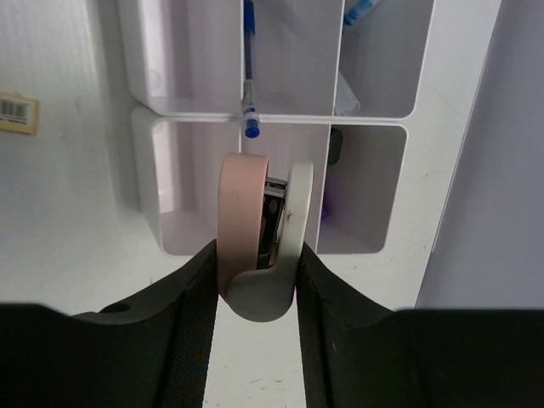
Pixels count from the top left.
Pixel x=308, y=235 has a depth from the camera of 0.24 metres.
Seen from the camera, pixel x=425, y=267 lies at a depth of 0.57 metres.
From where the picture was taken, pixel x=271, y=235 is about 0.13 metres away.
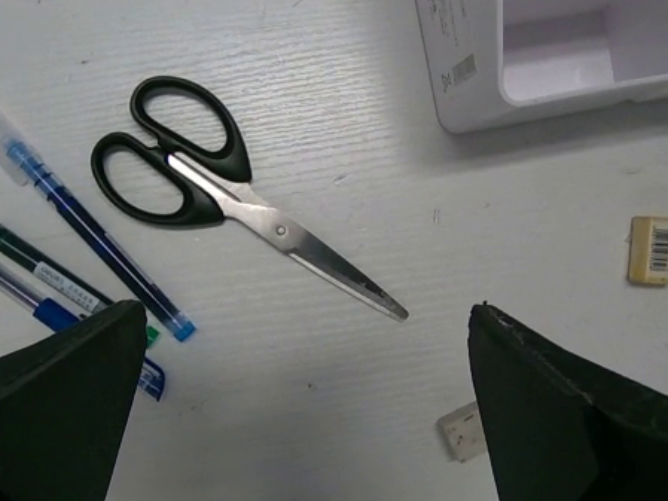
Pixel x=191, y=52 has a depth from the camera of 0.26 metres.
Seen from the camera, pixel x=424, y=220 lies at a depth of 0.28 metres.
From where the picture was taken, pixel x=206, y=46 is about 0.26 metres away.
